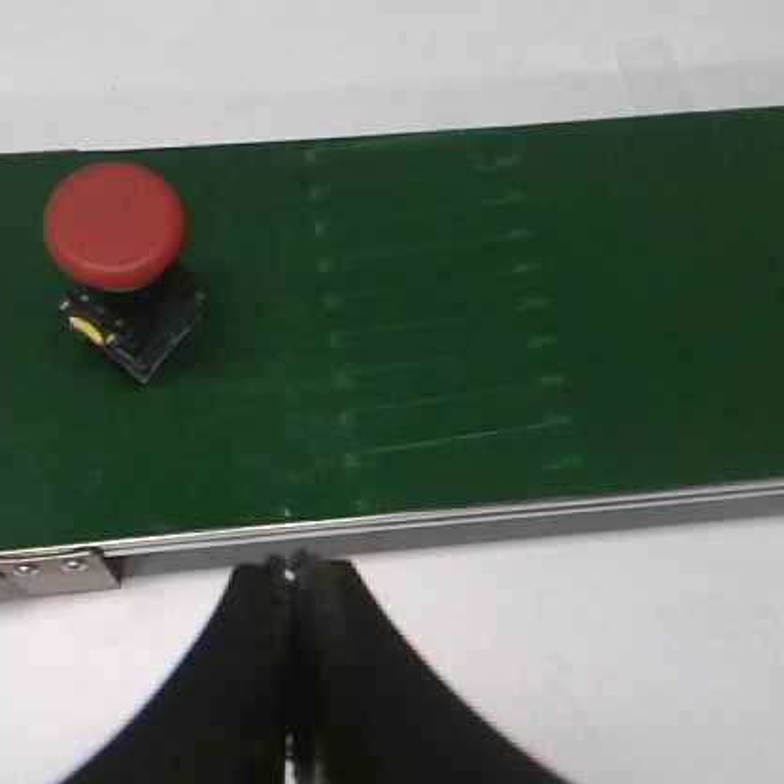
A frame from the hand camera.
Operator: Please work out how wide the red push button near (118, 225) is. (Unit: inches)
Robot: Somewhere near 1.5 inches.
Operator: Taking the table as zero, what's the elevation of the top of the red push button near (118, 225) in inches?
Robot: It reaches 5.7 inches.
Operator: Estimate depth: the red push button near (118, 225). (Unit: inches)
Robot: Close to 10.0 inches.
